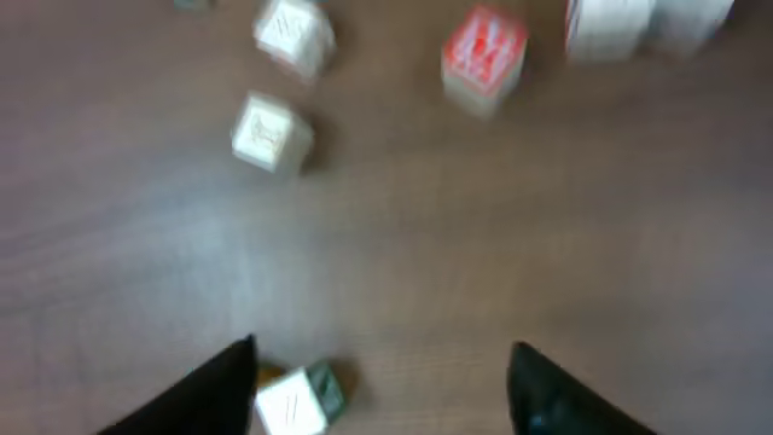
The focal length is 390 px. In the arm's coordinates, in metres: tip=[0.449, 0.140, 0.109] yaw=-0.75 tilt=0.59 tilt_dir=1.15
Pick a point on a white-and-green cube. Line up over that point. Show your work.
White-and-green cube: at (296, 401)
Going straight down, the gripper lands at: (430, 307)
Error right in the picture ~ -0.064 m
Error up in the picture ~ -0.044 m
Picture right, in the arm's axes = (cos(yaw), sin(yaw)) = (cos(-0.75), sin(-0.75)) = (0.732, -0.682)
Picture up, in the arm's axes = (-sin(yaw), cos(yaw)) = (0.682, 0.732)
Move = error right * picture right + error up * picture up = -0.064 * (0.732, -0.682) + (-0.044) * (0.682, 0.732) = (-0.077, 0.011) m
New position = tip + move = (0.449, 0.140) + (-0.077, 0.011) = (0.372, 0.151) m
Distance to move = sqrt((-0.077)**2 + 0.011**2) = 0.078 m
Lined up to begin with (within 0.02 m)? 0.078 >= 0.02, so no
